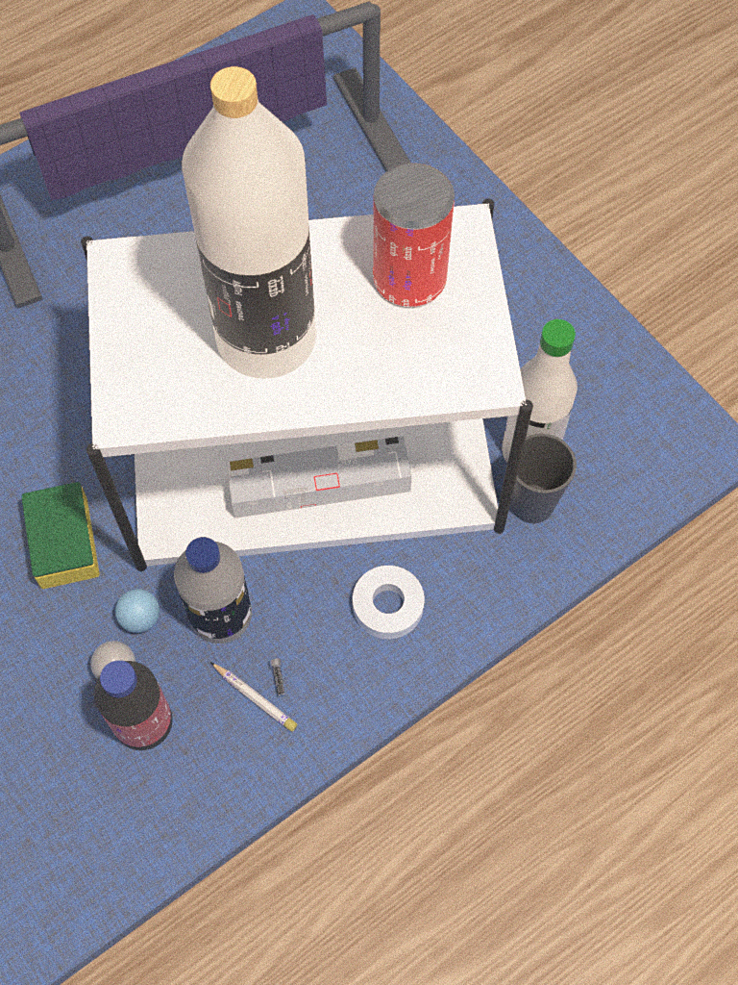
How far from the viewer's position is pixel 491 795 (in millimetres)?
2055

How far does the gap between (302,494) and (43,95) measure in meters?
1.661

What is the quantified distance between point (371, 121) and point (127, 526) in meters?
0.622

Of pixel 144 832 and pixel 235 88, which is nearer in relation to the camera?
pixel 235 88

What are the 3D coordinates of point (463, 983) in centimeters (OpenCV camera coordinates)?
(13.9, 72.2, 193.8)

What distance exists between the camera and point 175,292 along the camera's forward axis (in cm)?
117.2

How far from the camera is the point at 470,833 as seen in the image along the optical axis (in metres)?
2.031

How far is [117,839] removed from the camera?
122.7 centimetres

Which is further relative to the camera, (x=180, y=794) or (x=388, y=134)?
(x=388, y=134)

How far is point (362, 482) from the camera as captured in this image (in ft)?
4.348

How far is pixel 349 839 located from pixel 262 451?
2.851 feet

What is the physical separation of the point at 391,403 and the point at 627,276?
146.0 cm

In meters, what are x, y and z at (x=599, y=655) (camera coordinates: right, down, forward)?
(0.376, 0.266, 2.153)

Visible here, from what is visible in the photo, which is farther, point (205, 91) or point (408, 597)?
point (205, 91)

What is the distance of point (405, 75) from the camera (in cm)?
267.8

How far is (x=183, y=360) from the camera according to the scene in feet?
3.749

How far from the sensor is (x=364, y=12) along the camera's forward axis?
141.5cm
